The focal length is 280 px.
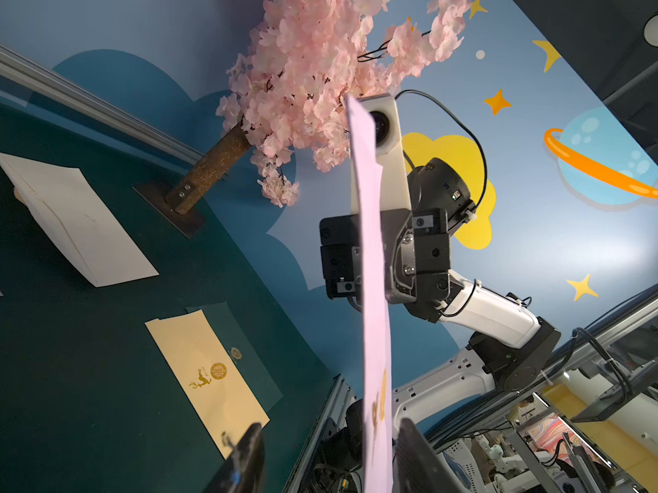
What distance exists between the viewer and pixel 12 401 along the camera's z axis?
0.752 feet

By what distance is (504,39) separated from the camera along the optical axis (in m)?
0.715

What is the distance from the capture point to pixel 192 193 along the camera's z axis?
62.2 cm

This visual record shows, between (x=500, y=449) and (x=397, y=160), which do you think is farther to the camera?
(x=500, y=449)

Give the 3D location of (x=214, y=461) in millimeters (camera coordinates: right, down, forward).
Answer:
(-145, 256, 333)

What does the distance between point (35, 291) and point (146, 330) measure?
0.393 ft

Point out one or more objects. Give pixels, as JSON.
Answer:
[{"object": "envelope", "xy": [373, 277]}]

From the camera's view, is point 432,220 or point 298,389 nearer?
point 432,220

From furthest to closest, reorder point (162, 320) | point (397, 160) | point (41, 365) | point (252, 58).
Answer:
point (252, 58), point (162, 320), point (41, 365), point (397, 160)

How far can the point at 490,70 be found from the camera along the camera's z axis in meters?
0.723

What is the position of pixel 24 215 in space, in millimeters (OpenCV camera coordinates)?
(-373, -35, 345)

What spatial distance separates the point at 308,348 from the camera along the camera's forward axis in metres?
0.740

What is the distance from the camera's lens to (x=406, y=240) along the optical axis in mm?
208

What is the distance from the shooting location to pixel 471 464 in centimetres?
94.3

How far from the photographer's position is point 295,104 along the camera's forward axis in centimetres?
50.1

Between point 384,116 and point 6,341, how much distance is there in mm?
378

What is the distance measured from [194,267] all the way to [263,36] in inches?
15.86

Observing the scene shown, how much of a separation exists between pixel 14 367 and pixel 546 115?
101.4cm
